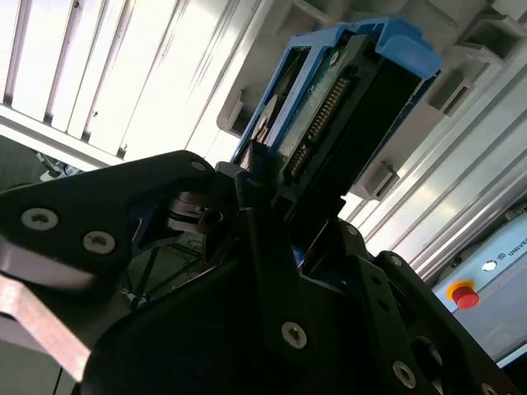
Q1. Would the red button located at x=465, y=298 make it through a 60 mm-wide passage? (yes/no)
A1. Yes.

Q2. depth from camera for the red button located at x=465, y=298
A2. The depth is 41.2 cm.

